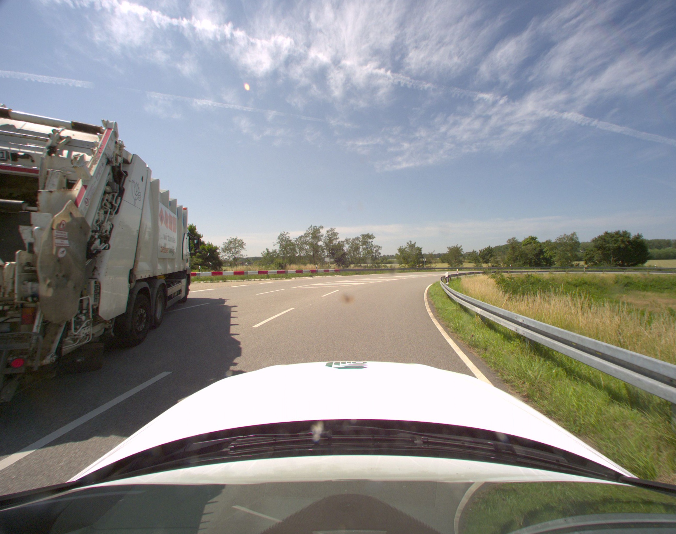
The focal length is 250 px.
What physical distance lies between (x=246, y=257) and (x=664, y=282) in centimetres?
7173

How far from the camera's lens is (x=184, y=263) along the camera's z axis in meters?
8.95

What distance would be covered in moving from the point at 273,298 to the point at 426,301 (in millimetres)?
6857

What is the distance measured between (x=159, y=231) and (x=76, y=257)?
3.15m

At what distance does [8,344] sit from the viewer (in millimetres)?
2574

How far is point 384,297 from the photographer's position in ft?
40.7

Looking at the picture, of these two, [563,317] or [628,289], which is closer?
[563,317]

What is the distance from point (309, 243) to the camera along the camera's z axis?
1742 inches

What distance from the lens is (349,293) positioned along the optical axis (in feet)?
46.9

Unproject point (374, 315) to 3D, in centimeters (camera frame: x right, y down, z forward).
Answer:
(100, 153, 789)

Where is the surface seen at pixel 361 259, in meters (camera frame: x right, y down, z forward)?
(3.22, -1.01, 44.21)

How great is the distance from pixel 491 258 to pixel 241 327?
66091 mm

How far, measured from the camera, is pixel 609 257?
63.2m

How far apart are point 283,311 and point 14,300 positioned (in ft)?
19.9

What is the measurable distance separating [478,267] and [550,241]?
1493 inches

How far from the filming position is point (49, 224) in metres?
3.40

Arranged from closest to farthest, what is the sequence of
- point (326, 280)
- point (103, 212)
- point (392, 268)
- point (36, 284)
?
point (36, 284) < point (103, 212) < point (326, 280) < point (392, 268)

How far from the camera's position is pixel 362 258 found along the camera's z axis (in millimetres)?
43776

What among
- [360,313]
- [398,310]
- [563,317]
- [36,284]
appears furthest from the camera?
[398,310]

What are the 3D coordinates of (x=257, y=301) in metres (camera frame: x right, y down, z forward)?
(-3.53, 1.47, 10.53)

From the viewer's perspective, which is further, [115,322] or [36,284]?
[115,322]

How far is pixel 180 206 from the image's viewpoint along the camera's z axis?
815 cm

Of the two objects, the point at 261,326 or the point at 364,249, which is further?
the point at 364,249
